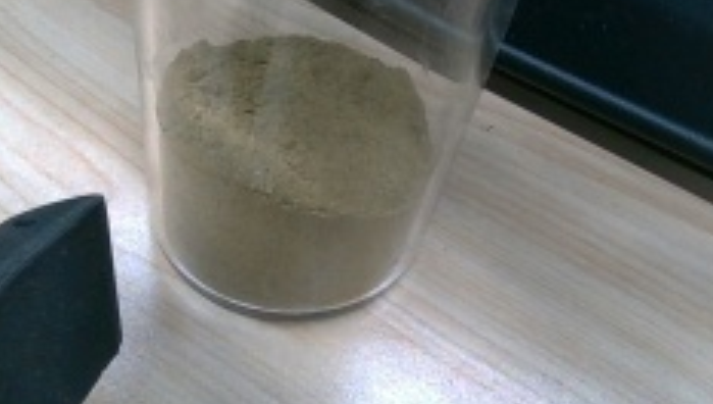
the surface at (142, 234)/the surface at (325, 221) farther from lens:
the surface at (142, 234)
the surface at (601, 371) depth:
0.088 m
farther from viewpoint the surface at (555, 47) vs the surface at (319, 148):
the surface at (555, 47)
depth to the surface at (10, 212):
0.090 m
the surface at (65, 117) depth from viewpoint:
0.102 m
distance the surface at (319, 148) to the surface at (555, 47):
0.076 m
